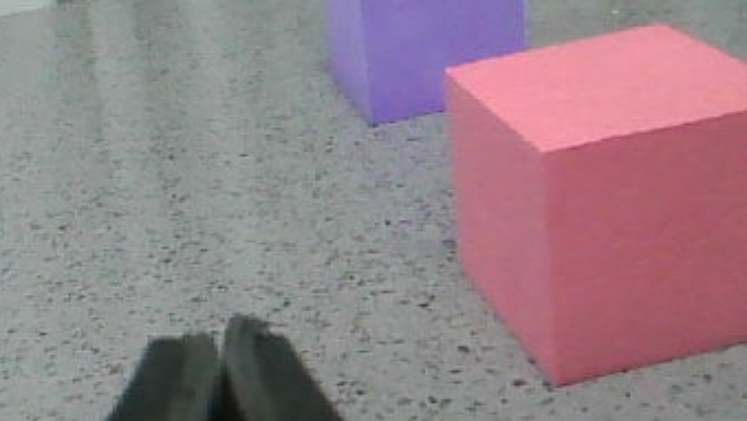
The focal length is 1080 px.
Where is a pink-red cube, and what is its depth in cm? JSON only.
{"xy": [633, 195], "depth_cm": 22.7}
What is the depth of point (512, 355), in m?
0.256
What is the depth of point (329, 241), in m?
0.321
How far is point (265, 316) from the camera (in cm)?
28.8
